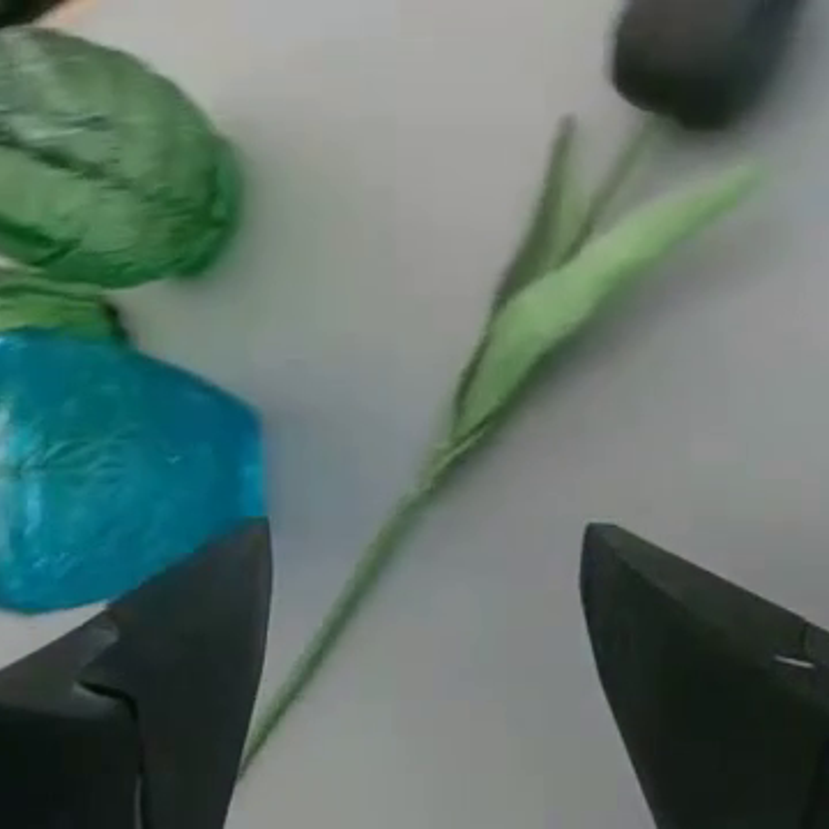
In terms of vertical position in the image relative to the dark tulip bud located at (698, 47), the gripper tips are further down.
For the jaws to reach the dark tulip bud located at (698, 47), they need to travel 62 mm to the right, 74 mm up and 83 mm forward.
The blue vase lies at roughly 171 mm from the camera.
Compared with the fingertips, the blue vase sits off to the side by 83 mm to the left.
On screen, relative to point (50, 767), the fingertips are higher.
